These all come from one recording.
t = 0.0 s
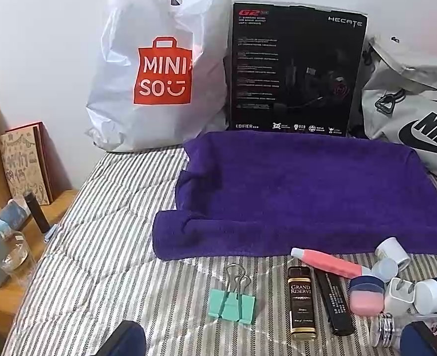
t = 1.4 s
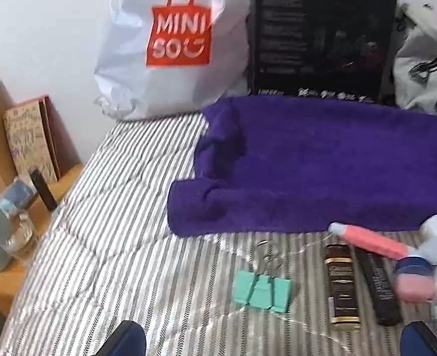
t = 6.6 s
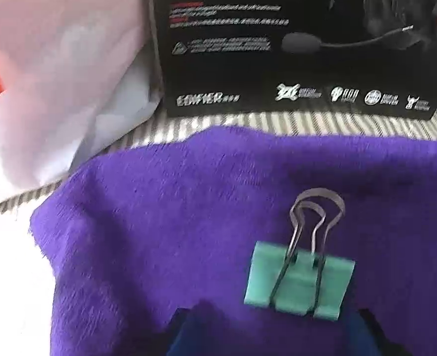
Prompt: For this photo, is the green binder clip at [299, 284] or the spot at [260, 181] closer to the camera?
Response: The green binder clip at [299, 284], it seems.

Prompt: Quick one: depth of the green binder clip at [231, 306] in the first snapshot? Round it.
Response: Somewhere near 26 cm.

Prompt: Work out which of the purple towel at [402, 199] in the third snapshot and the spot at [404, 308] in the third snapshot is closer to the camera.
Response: The spot at [404, 308] in the third snapshot sits closer.

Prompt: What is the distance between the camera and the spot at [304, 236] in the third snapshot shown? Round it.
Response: Its depth is about 14 cm.

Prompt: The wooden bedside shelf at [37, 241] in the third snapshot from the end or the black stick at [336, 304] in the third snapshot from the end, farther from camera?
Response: the wooden bedside shelf

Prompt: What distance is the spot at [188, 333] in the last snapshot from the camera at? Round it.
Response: About 10 cm from the camera.

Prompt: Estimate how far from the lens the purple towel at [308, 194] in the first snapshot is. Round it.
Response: 39 cm, roughly.

